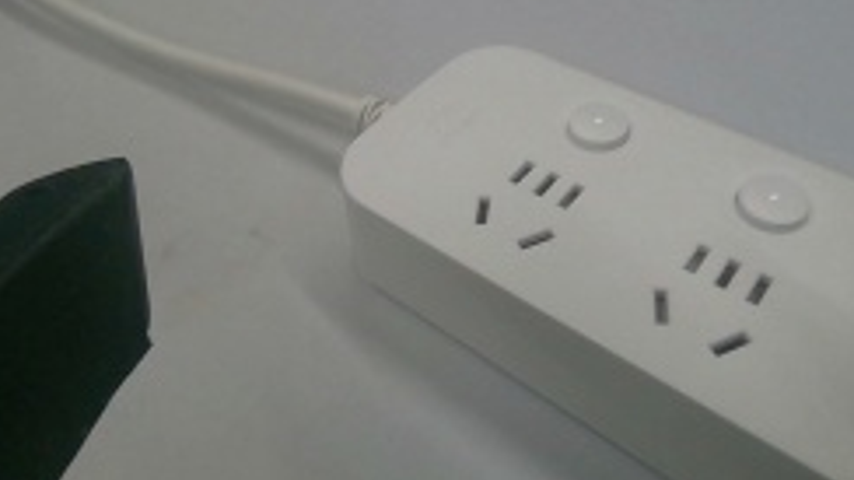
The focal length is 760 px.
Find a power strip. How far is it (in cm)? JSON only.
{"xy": [645, 257], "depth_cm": 14.9}
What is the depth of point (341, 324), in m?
0.179
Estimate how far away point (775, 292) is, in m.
0.141
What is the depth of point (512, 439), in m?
0.155
